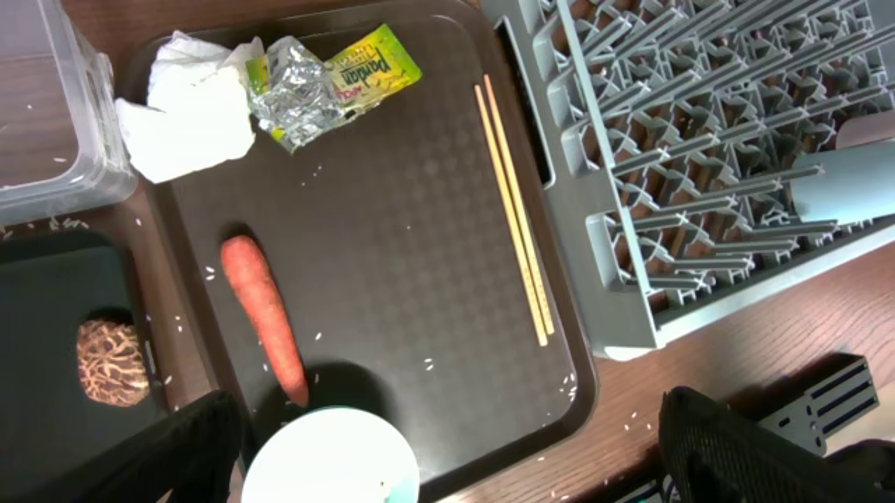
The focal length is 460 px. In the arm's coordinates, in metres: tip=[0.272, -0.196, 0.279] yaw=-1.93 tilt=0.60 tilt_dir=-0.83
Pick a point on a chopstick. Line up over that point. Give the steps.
Chopstick: pixel (485, 123)
Where the gripper would land: (345, 317)
Error right in the picture ≈ 0.117 m
Error up in the picture ≈ 0.169 m
Picture right, in the arm's axes = (cos(yaw), sin(yaw)) = (cos(-1.93), sin(-1.93)) = (-0.352, -0.936)
Picture up, in the arm's axes = (-sin(yaw), cos(yaw)) = (0.936, -0.352)
Move = error right × picture right + error up × picture up = 0.117 × (-0.352, -0.936) + 0.169 × (0.936, -0.352) = (0.117, -0.169) m
Target = tip + move = (0.272, -0.196) + (0.117, -0.169) = (0.389, -0.365) m
Length of the move = √(0.117² + (-0.169)²) = 0.206 m
Lined up before the move (within 0.02 m)? 0.206 ≥ 0.02, so no
